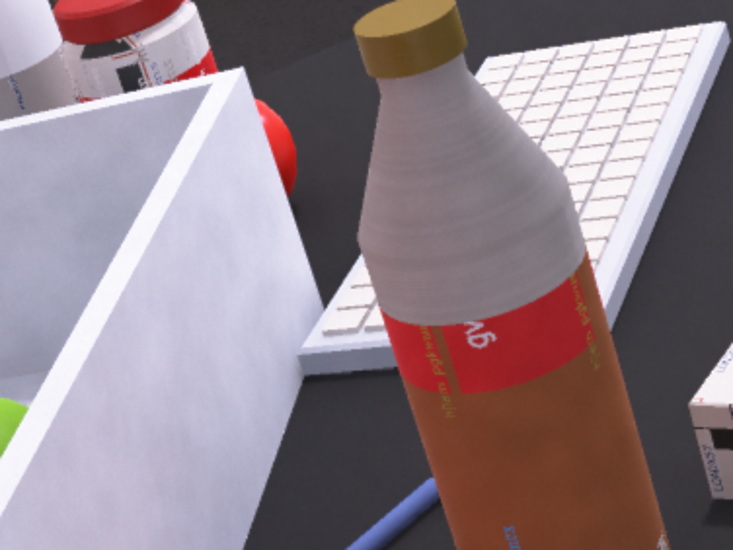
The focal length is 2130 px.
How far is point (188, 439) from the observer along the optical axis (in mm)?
746

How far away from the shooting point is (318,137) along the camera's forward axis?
1.130m

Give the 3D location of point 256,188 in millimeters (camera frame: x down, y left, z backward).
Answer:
(-36, 45, -872)

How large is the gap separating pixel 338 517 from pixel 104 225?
0.205m

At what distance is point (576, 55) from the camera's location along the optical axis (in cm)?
108.0

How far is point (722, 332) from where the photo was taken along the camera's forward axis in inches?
32.29

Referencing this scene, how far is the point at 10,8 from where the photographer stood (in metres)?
0.983

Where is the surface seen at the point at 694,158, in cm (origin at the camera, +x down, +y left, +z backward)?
(-5.3, -14.9, -96.9)

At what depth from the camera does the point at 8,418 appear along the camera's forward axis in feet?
2.494

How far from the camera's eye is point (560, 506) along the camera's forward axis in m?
0.636

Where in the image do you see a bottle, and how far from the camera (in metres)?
(505, 353), 0.614 metres

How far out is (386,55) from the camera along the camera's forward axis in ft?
1.951

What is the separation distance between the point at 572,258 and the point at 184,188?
0.704ft

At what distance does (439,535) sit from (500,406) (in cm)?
14.0
